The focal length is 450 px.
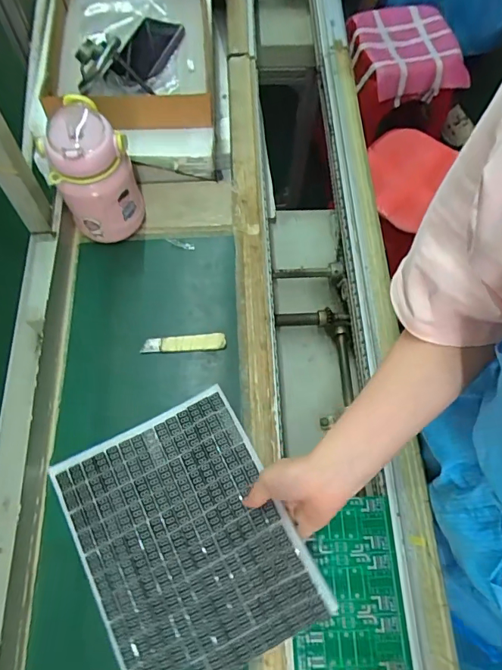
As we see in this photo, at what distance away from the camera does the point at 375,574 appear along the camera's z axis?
0.49 metres

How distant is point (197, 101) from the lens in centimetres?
65.5

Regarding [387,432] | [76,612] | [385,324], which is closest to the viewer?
[387,432]

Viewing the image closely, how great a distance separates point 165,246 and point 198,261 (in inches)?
2.24

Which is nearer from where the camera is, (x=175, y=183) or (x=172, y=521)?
(x=172, y=521)

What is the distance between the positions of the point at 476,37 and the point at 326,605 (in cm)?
143.1

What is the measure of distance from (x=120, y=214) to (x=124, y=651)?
0.51 m

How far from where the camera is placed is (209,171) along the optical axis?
696mm

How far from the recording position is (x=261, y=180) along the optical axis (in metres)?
0.71

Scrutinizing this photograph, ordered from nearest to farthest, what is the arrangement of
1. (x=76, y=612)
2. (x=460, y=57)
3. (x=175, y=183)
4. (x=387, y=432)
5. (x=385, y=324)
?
(x=387, y=432), (x=76, y=612), (x=385, y=324), (x=175, y=183), (x=460, y=57)

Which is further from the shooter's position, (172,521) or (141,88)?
(141,88)

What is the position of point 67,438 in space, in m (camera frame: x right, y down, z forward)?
(-0.225, 0.128, 0.537)

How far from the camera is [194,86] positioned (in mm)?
753

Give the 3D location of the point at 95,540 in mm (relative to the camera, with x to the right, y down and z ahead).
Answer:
(-171, 225, 472)

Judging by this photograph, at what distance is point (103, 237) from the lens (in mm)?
627

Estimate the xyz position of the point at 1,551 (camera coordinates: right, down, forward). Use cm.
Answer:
(-33.5, 29.1, 57.5)

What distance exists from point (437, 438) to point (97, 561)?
1.269 feet

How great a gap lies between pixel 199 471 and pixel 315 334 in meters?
0.31

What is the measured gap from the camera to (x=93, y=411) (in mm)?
553

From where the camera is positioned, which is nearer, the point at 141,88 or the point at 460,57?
the point at 141,88

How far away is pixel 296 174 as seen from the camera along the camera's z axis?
1.28 metres

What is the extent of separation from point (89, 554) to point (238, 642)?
18.0 centimetres

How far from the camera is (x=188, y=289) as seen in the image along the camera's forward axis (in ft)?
2.05
